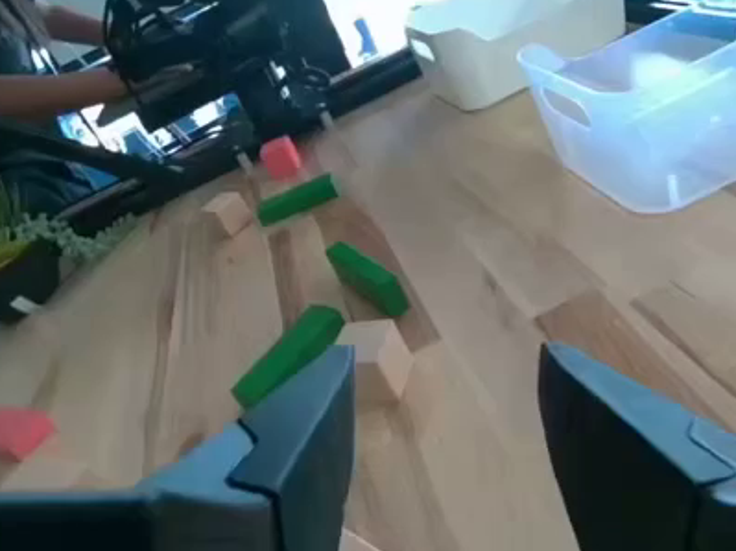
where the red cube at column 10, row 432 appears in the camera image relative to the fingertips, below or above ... Below.
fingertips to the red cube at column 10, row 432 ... 40.8 cm.
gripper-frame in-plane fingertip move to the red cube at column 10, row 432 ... Left: 27.2 cm, then down: 18.9 cm.
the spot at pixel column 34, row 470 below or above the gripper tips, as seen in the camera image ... Below.
